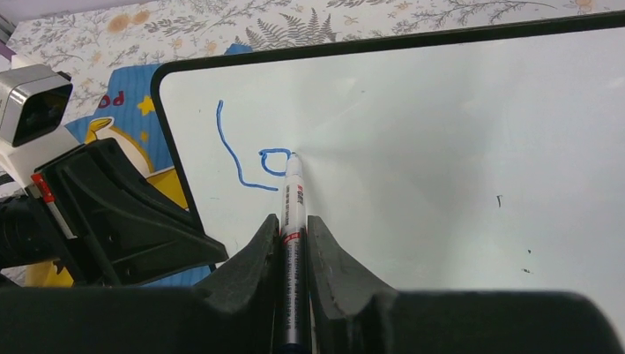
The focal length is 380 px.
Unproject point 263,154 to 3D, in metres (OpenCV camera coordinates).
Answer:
(-0.029, -0.013, 0.221)

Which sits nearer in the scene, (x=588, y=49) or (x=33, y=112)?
(x=588, y=49)

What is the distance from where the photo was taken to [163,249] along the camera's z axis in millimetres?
263

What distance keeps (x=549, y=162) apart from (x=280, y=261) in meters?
0.141

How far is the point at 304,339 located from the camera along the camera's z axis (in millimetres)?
91

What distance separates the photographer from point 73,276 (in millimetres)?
245

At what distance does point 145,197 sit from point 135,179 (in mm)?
16

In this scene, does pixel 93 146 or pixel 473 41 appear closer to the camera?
pixel 473 41

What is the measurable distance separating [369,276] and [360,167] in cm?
12.4

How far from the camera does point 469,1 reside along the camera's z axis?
427 millimetres

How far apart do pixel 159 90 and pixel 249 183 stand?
75mm

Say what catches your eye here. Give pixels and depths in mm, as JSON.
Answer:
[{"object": "whiteboard", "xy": [465, 130], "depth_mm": 184}]

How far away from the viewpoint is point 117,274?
25.4cm

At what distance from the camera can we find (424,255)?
0.745 feet

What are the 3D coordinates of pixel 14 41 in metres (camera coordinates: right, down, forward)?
(-0.518, -0.236, 0.635)

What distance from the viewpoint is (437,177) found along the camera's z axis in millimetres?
200

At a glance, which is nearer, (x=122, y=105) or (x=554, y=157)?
(x=554, y=157)

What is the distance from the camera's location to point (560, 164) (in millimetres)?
181
